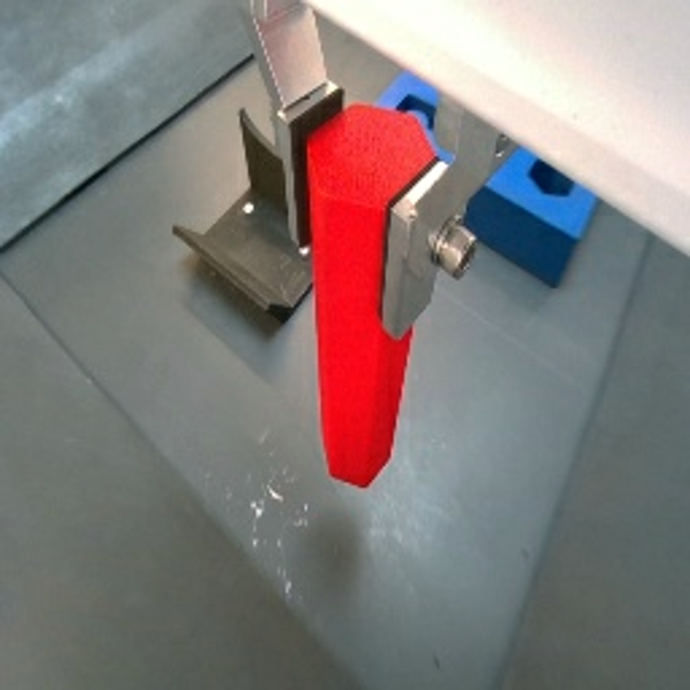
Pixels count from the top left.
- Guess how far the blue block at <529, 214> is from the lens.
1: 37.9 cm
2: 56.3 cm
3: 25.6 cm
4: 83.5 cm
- 1
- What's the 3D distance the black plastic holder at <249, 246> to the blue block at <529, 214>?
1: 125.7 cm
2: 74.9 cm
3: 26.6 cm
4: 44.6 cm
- 3
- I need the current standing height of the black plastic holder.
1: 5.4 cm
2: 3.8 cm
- 1
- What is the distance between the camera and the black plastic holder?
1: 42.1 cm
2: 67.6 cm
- 1
